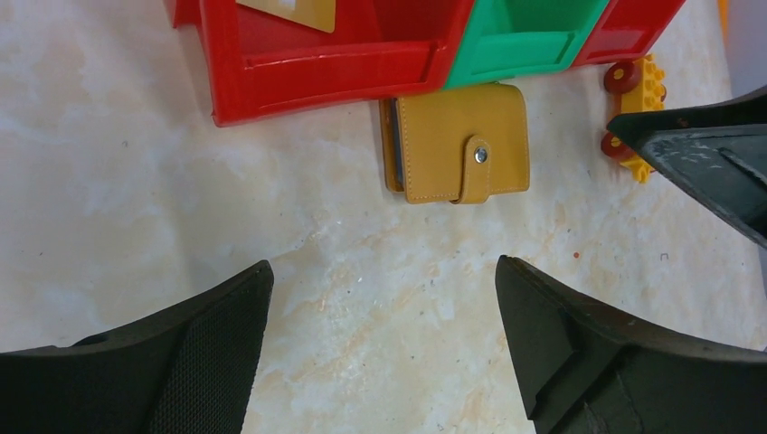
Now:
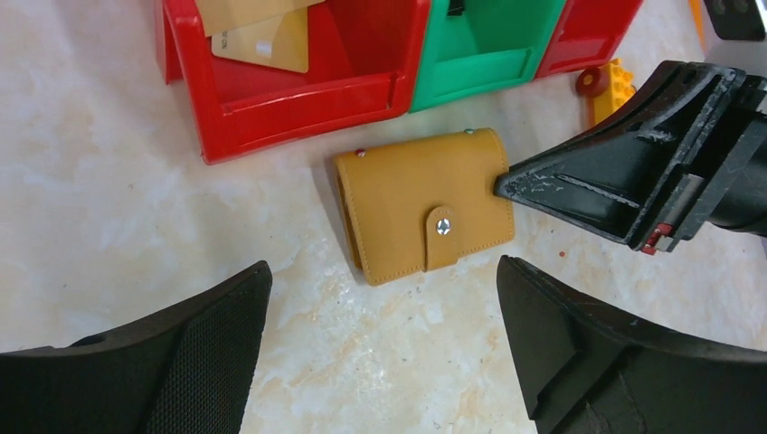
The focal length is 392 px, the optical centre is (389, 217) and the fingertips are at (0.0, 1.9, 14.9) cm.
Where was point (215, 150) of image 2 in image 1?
[230, 110]
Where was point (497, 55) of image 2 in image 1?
[540, 36]
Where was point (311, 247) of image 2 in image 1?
[324, 229]
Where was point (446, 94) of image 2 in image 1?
[483, 73]
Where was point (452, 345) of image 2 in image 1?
[461, 344]
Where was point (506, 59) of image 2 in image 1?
[548, 41]
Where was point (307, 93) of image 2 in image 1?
[339, 54]
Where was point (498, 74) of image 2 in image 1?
[537, 57]
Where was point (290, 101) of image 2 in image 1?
[319, 61]
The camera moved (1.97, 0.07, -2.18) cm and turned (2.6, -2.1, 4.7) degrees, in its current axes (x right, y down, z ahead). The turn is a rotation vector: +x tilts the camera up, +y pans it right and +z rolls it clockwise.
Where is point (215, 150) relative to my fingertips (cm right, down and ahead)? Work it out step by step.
In image 1: (230, 110)
Lens distortion: small
Corrected for the turn = (230, 110) rotated by (-2.6, 2.1, -4.7) degrees = (241, 143)
Parallax in x = 241 - 215 = 26 px
Pixels from centre = 241 - 389 = -148 px
Depth = (focal length × move right - pixels from centre × move ahead) / parallax = (392 × 1.97 - (-148) × (-2.18)) / 26 = (772.24 - 322.64) / 26 = 449.6 / 26 = 17.3 cm
Right of the camera = (x - centre x) × depth / focal length = (215 - 389) × 17.3 / 392 = -7.7 cm
Down from the camera = (y - centre y) × depth / focal length = (150 - 217) × 17.3 / 392 = -3.0 cm
Offset = (right, down, depth) - fingertips = (-7.7, -3.0, 17.3) - (0.0, 1.9, 14.9) = (-7.7, -4.9, 2.4) cm
Between the fingers? no
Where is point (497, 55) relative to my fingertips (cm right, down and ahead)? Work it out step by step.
In image 1: (540, 36)
Lens distortion: small
Corrected for the turn = (540, 36) rotated by (-2.6, 2.1, -4.7) degrees = (539, 43)
Parallax in x = 539 - 497 = 42 px
Pixels from centre = 539 - 389 = 150 px
Depth = (focal length × move right - pixels from centre × move ahead) / parallax = (392 × 1.97 - 150 × (-2.18)) / 42 = (772.24 - (-327)) / 42 = 1099.24 / 42 = 26.2 cm
Right of the camera = (x - centre x) × depth / focal length = (497 - 389) × 26.2 / 392 = 7.2 cm
Down from the camera = (y - centre y) × depth / focal length = (55 - 217) × 26.2 / 392 = -10.8 cm
Offset = (right, down, depth) - fingertips = (7.2, -10.8, 26.2) - (0.0, 1.9, 14.9) = (7.2, -12.7, 11.3) cm
Between the fingers? no
